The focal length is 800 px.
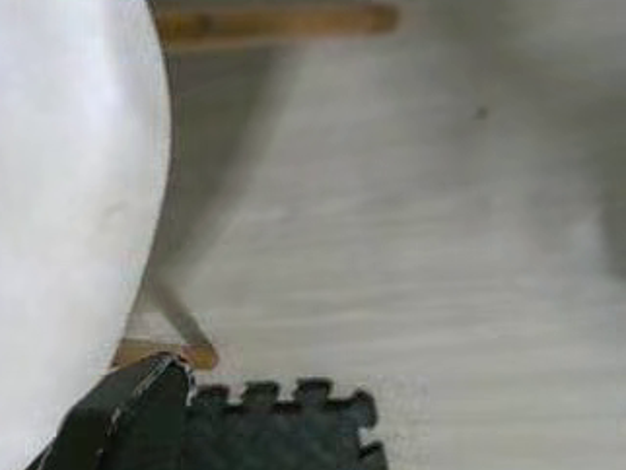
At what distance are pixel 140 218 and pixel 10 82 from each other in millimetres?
76

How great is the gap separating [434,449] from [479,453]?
0.042 m

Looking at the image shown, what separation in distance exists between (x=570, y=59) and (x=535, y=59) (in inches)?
1.07

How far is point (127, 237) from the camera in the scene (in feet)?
1.158

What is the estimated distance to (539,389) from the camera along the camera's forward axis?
0.675 metres

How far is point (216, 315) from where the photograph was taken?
78.2cm

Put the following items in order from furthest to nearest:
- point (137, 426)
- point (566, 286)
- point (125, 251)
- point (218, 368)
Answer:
point (218, 368) > point (566, 286) > point (125, 251) > point (137, 426)

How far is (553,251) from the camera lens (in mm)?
647

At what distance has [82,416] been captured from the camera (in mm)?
87

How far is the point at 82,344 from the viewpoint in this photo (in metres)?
0.358

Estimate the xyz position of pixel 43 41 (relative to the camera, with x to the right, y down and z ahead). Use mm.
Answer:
(-108, -78, 334)

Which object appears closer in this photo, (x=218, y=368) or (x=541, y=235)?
(x=541, y=235)

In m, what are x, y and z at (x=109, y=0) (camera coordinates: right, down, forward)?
(-0.082, -0.094, 0.333)

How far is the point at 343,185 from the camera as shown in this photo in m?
0.708

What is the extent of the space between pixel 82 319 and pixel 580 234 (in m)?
0.428

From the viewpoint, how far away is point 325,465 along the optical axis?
29.96 inches

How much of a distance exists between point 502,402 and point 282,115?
32.3cm

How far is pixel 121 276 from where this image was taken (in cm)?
35.8

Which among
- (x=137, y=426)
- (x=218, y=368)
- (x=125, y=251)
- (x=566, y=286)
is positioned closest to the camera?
(x=137, y=426)

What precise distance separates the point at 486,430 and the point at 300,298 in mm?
210

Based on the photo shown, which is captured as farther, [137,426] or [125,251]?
[125,251]

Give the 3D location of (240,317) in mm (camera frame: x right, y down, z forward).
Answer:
(-70, 81, 773)

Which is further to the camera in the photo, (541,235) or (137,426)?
(541,235)
